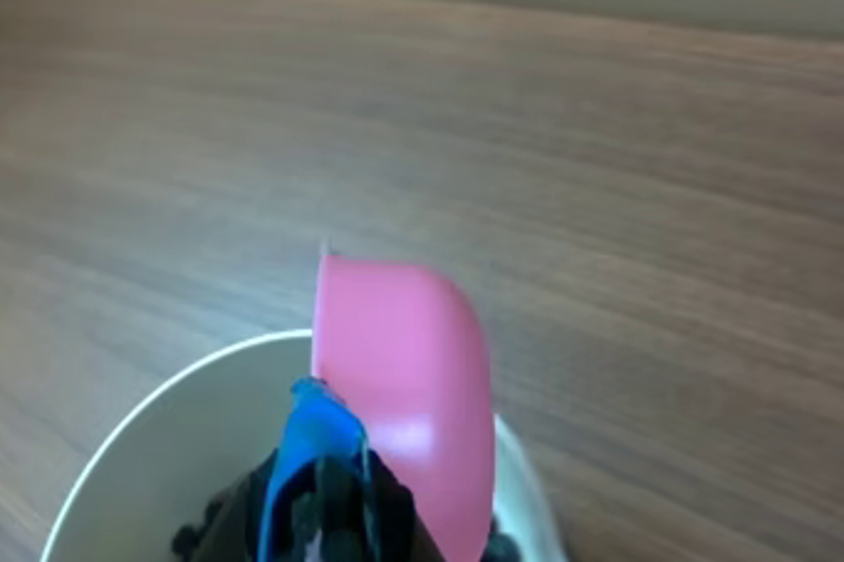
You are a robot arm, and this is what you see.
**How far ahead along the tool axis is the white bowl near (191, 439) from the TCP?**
162 millimeters

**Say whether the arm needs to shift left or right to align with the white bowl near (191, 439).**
Left

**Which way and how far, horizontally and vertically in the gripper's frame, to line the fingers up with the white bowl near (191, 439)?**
Left 49 millimeters, then down 122 millimeters

